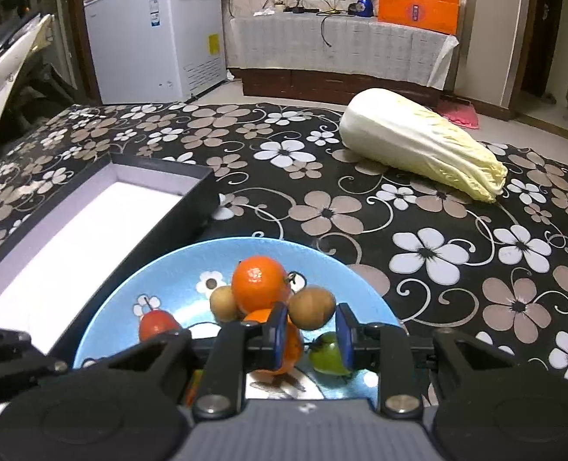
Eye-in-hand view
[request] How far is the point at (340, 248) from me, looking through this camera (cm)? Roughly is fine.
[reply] 27
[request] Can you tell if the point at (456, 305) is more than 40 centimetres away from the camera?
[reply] no
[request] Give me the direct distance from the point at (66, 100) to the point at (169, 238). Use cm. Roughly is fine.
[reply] 144
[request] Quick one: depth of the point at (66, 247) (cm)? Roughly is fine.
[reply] 29
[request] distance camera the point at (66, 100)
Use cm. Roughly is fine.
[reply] 117
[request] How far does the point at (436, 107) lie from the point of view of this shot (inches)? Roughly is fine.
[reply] 59
